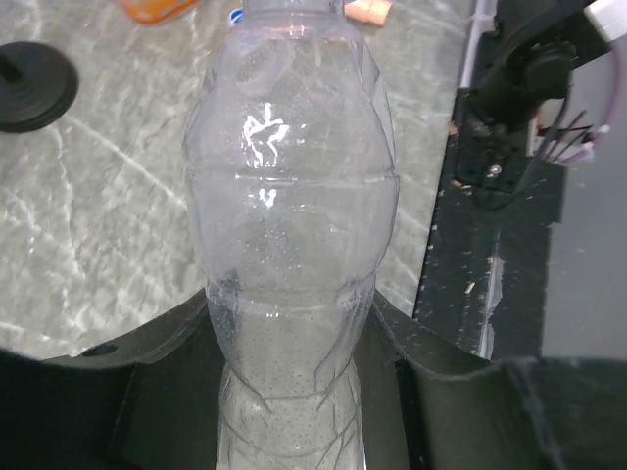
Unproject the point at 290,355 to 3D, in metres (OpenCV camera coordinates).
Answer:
(-0.005, 0.027, 0.087)

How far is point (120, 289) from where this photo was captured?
35.1 centimetres

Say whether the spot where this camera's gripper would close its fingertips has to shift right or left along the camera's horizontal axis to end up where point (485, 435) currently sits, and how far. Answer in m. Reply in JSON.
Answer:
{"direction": "right", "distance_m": 0.025}

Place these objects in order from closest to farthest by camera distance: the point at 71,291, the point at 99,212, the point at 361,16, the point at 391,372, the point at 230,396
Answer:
the point at 391,372, the point at 230,396, the point at 71,291, the point at 99,212, the point at 361,16

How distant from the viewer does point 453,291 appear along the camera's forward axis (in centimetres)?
35.7

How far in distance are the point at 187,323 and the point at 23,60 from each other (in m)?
0.464

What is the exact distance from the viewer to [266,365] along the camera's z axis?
0.088 meters

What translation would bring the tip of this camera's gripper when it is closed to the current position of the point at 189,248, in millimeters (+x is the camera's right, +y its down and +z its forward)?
(-111, -7, 215)

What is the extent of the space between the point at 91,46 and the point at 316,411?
1.633ft

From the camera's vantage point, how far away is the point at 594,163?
401 mm

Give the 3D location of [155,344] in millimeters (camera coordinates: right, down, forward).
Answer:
(-33, 22, 80)

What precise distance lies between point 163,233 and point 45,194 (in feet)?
0.420

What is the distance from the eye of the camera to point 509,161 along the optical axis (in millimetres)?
392

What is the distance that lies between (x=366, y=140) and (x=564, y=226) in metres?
0.383

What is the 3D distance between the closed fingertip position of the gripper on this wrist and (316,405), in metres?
0.061

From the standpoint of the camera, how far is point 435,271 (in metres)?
0.362

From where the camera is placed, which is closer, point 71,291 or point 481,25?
point 71,291

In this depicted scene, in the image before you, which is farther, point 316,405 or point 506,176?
point 506,176

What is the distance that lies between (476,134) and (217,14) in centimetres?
33.1

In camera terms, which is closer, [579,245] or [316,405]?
[316,405]

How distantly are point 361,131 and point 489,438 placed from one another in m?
0.058

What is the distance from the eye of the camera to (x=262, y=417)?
9.4cm

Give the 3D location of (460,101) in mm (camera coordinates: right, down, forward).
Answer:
(164, -150, 420)

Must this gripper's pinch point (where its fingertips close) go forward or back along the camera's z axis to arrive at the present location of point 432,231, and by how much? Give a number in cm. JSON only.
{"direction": "forward", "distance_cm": 22.7}

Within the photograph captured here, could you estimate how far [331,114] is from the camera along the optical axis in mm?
76

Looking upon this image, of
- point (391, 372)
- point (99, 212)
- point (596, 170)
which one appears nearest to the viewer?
point (391, 372)

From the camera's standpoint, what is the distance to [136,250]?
0.362 metres
